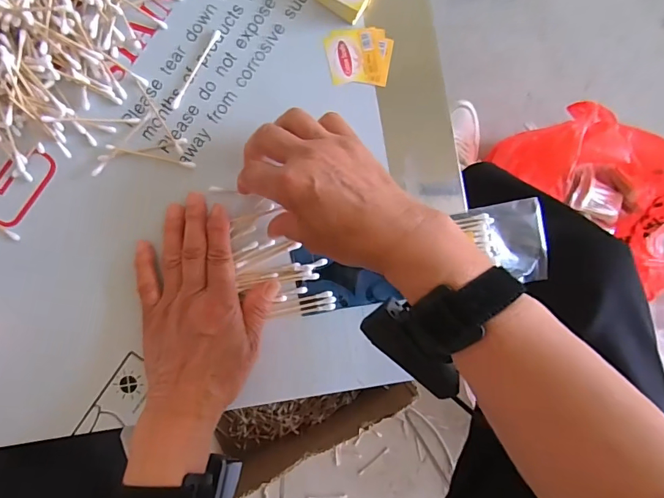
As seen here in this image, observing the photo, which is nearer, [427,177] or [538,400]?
[538,400]

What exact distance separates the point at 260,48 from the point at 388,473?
74.6cm

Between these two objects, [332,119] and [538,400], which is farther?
[332,119]

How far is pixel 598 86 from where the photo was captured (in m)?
0.842

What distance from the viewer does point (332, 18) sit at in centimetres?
35.2

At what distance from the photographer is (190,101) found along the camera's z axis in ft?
1.125

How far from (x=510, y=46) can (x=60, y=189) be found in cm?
82.5

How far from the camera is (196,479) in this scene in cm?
28.1

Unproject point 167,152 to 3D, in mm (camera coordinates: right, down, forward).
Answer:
(-136, -79, 341)

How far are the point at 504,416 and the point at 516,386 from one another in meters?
0.023

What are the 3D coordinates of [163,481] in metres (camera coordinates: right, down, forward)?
(-0.111, 0.152, 0.274)

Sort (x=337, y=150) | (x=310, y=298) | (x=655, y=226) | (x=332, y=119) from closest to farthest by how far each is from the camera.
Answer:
1. (x=337, y=150)
2. (x=332, y=119)
3. (x=310, y=298)
4. (x=655, y=226)

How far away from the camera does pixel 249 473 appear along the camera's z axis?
2.109 feet

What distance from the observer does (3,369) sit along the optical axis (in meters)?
0.333

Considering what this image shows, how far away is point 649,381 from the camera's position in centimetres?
33.7

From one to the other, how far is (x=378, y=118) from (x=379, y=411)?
0.453m

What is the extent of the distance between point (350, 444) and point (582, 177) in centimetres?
60.4

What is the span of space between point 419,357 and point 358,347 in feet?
0.230

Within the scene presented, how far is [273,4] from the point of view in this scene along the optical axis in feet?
1.148

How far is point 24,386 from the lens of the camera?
1.093 ft

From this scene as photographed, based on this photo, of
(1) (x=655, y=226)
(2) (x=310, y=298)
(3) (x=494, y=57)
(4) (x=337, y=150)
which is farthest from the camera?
(3) (x=494, y=57)

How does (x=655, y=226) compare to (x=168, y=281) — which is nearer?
(x=168, y=281)

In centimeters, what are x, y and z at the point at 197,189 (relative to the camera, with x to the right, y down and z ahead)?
(-11.0, -4.8, 34.1)
